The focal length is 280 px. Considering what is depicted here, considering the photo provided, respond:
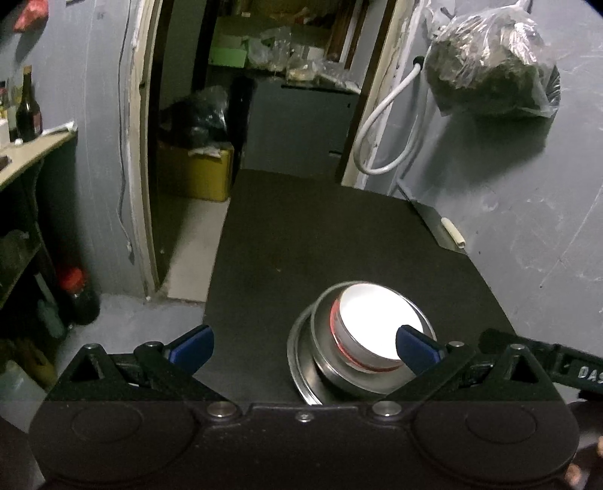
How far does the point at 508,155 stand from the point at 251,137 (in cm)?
101.4

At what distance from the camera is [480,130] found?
0.497 meters

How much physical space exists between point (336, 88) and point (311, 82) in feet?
0.443

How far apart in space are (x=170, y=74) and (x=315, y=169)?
4.272 ft

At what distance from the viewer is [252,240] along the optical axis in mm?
403

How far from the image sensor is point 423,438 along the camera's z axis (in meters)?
0.045

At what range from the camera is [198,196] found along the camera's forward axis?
5.880 feet

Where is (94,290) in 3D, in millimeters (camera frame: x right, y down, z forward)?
(-1009, 152, 1064)

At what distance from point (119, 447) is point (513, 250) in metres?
0.567

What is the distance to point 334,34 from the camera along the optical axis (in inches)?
59.73

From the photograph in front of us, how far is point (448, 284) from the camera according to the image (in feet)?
1.428

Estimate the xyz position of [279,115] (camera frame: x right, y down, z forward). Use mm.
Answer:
(-111, -611, 1086)

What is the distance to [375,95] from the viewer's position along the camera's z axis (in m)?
0.745

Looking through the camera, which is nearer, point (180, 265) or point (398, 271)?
point (398, 271)

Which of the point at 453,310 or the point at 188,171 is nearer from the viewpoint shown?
the point at 453,310

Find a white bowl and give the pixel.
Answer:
[377,320]

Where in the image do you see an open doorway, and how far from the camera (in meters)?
(181,113), 1.490 meters

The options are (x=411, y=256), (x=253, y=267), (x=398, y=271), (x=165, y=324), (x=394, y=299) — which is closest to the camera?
(x=394, y=299)

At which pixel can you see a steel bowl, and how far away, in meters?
(324, 339), 0.237 meters

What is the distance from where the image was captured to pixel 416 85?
68.7cm

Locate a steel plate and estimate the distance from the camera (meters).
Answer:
(302, 362), 0.236 meters
